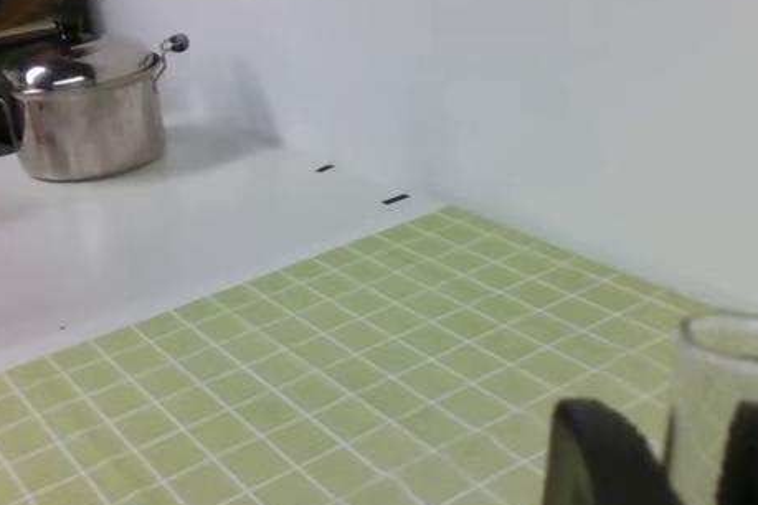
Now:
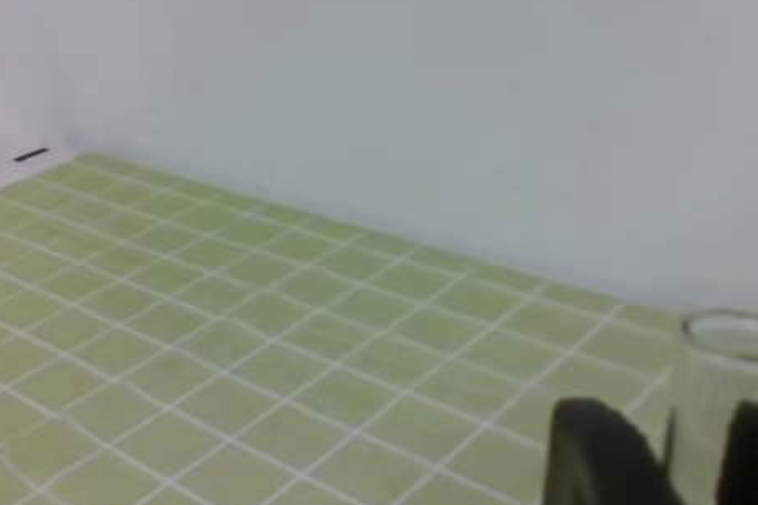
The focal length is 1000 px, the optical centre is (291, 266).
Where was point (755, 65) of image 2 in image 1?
out of view
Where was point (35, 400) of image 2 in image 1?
[457, 415]
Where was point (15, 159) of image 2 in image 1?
[383, 202]
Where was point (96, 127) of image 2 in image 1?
[462, 186]
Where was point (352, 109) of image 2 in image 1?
[721, 209]
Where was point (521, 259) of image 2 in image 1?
out of view
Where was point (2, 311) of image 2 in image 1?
[412, 339]
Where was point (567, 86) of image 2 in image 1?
out of view
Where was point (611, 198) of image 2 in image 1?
out of view
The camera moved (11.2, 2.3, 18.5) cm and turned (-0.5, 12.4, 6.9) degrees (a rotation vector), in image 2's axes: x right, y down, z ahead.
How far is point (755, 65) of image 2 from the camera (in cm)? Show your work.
Match in image 1: out of view, so can't triangulate
Depth by eye ≈ 47.4 cm
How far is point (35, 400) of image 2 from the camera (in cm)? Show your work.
Match in image 1: (457, 415)
Lens distortion: small
With the camera's turn undone = (457, 415) rotated by (0.5, -12.4, -6.9) degrees = (255, 396)
Shift in x = 255 − 35 = 220 px
Pixels from centre = 255 − 291 = -36 px
Depth = (focal length × move right − pixels from centre × move ahead) ÷ shift = (1000 × 11.2 − (-36) × 18.5) ÷ 220 = (11200 − (-666)) ÷ 220 = 11866 ÷ 220 = 53.9 cm
